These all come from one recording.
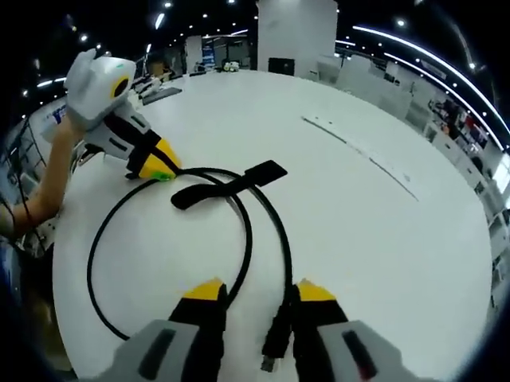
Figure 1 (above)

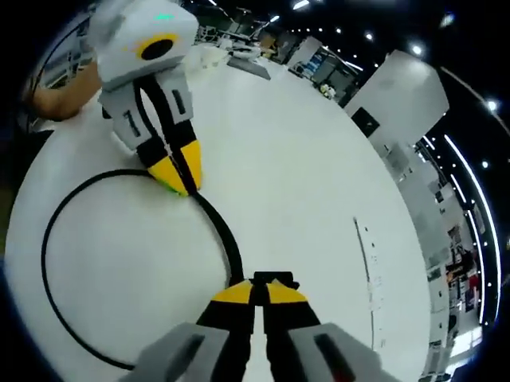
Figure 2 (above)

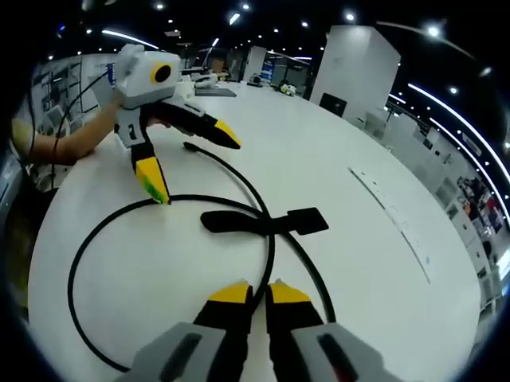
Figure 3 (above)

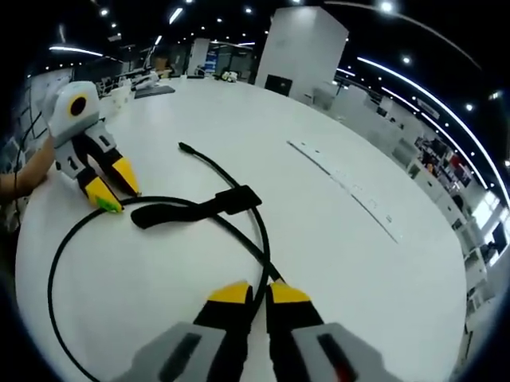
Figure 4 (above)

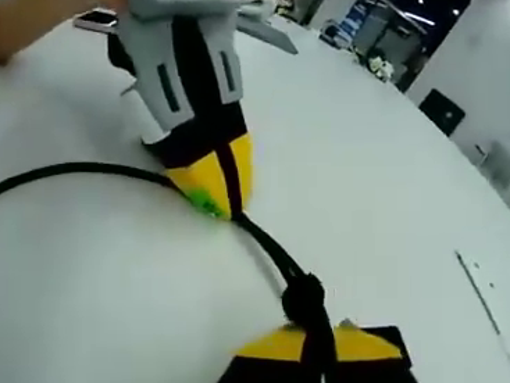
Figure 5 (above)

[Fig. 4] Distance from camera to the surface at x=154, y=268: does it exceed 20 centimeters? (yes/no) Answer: No
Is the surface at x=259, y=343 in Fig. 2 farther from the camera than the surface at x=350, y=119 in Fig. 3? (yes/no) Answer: No
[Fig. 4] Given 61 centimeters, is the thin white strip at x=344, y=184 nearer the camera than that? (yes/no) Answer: Yes
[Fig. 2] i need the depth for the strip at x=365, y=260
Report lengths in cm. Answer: 23 centimeters
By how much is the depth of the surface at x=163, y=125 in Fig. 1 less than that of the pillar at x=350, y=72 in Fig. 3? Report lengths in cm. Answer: 149 centimeters
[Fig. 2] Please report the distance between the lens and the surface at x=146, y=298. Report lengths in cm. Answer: 10 centimeters
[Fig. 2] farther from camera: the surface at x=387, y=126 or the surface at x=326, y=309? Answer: The surface at x=387, y=126
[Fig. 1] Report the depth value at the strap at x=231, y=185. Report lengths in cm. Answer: 19 centimeters
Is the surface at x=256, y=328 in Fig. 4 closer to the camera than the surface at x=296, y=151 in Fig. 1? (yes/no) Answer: Yes
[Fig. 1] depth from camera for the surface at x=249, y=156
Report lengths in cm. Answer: 23 centimeters
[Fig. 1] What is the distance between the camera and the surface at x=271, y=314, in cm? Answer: 11 centimeters
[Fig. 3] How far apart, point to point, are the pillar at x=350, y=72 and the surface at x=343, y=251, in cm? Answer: 312 centimeters
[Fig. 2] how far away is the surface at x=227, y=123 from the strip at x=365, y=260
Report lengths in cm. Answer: 33 centimeters
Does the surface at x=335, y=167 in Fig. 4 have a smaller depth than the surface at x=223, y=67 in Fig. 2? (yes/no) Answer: Yes
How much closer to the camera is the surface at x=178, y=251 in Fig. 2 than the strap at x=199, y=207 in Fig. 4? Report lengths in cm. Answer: 3 centimeters
